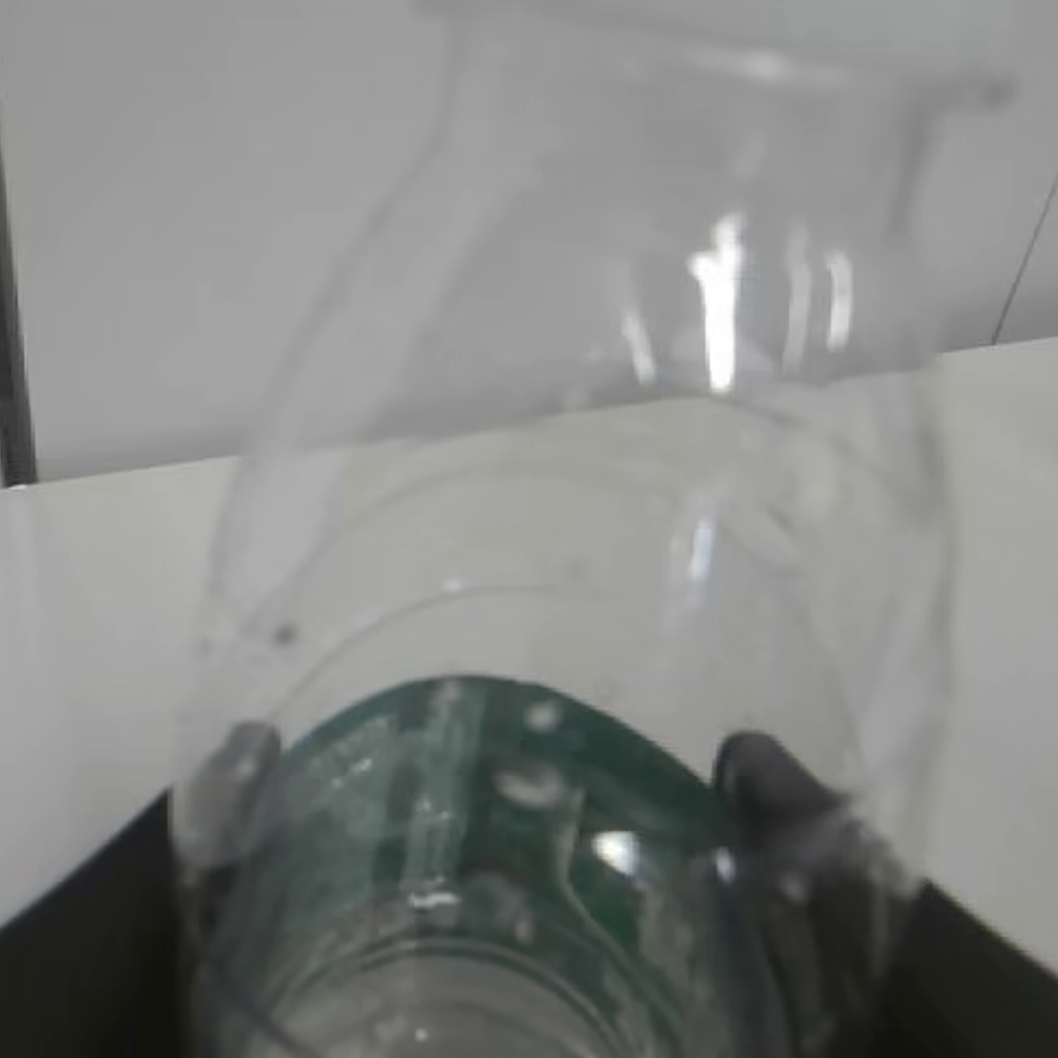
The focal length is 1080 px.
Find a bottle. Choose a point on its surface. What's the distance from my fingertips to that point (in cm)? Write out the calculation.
Where the fingertips would meet: pixel (504, 777), depth: about 12.0 cm
Bottle: pixel (585, 523), depth: about 29.4 cm
Ahead = object depth - fingertip depth = 29.4 - 12.0 = 17.4 cm
Right of the fingertips: about 2.5 cm
Down from the fingertips: about -2.3 cm
Distance = sqrt(ahead^2 + right^2 + down^2) = sqrt(17.4^2 + 2.5^2 + (-2.3)^2) = 17.7 cm
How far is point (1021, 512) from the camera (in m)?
0.334
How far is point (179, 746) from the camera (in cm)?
21.1
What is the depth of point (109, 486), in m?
0.285
